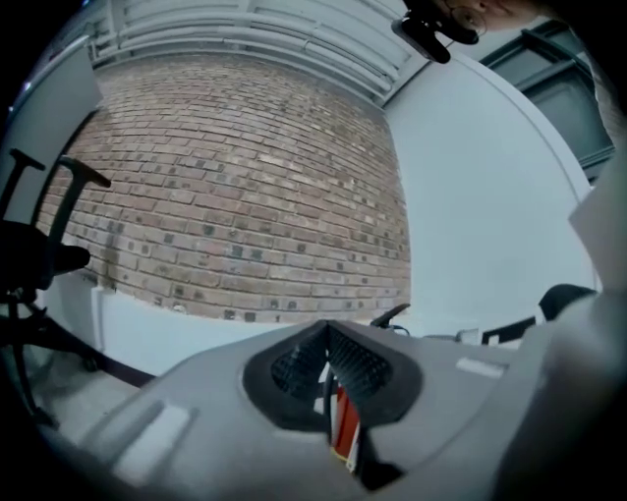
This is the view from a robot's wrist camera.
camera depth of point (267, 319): 520 millimeters
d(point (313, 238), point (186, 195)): 565 millimeters
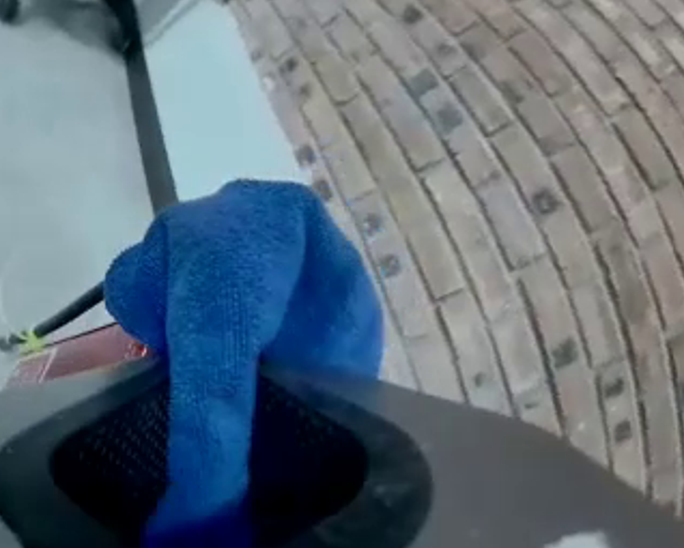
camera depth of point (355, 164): 532 millimeters
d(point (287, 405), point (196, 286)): 40 millimeters
